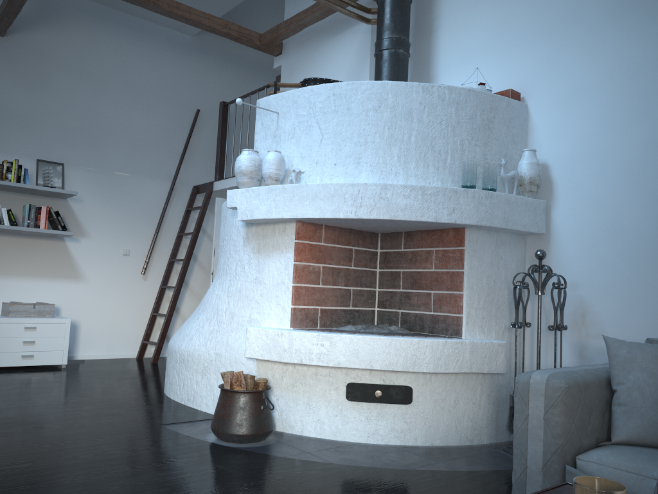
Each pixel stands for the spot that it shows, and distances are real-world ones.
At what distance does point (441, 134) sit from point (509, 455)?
6.65ft

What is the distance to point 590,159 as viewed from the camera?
12.0 ft

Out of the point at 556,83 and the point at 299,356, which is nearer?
the point at 299,356

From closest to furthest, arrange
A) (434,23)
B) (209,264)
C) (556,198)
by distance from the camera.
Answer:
1. (556,198)
2. (434,23)
3. (209,264)

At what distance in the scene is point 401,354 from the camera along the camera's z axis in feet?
11.3

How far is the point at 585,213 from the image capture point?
3.65 meters

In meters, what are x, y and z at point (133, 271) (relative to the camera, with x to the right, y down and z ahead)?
(-2.41, 0.31, 7.03)

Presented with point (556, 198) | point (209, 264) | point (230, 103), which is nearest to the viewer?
point (556, 198)

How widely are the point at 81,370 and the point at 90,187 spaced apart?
218 cm

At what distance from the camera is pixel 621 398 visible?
244 cm

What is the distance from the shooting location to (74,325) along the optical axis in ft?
21.5

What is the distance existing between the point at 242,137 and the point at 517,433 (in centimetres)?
643

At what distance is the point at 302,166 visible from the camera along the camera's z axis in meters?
3.86

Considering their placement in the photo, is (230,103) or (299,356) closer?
(299,356)

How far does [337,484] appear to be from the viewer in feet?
8.87

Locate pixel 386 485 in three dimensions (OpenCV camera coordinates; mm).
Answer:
(274, 1139, 2719)

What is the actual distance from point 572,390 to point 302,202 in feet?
6.38

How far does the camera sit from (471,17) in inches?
177

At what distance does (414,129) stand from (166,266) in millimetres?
4507

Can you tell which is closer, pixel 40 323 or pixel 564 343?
pixel 564 343

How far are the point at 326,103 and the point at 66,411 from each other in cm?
277

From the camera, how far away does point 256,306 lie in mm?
3958

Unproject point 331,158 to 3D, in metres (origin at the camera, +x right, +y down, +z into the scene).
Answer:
(0.01, -0.58, 3.77)
